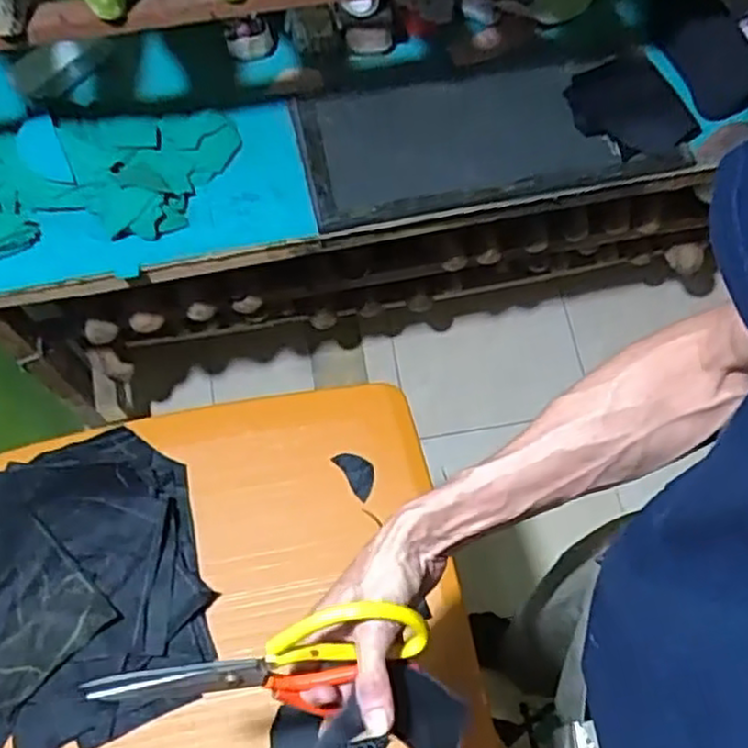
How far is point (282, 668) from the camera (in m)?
0.475
